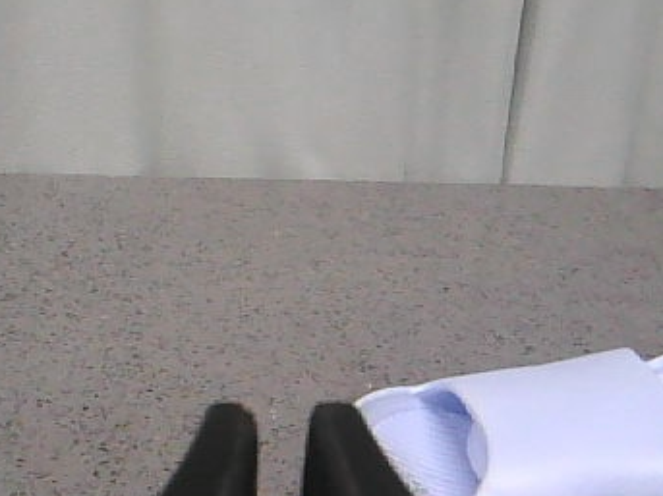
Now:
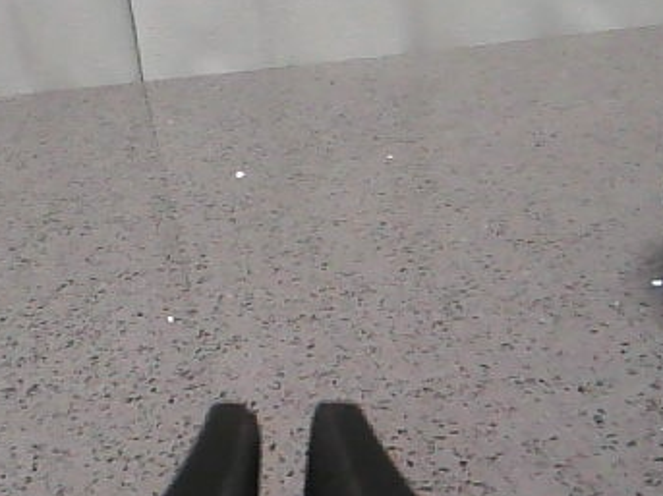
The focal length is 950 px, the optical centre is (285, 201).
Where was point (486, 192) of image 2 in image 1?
[187, 376]
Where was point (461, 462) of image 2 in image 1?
out of view
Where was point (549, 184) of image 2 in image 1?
[244, 373]
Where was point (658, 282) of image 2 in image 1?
out of view
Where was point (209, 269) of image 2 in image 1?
out of view
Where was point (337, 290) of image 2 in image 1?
out of view
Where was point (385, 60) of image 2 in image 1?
[118, 182]
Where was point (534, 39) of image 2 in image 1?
[258, 179]
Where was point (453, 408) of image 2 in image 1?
out of view
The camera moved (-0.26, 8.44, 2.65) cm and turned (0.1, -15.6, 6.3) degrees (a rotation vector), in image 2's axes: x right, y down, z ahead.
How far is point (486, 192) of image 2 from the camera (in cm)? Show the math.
In image 1: (187, 376)
Lens distortion: small
With the camera's turn undone = (187, 376) rotated by (-0.1, 15.6, -6.3) degrees = (467, 375)
Disparity in y = 375 - 192 = 183 px
Pixels from centre = 375 - 201 = 174 px
Depth = (focal length · move down - pixels from centre · move ahead) / disparity = (950 · 8.44 - 174 · 2.65) / 183 = (8018 - 461.1) / 183 = 7556.9 / 183 = 41.3 cm
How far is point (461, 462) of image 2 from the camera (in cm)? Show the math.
In image 1: out of view, so can't triangulate
Depth by eye ≈ 24.9 cm
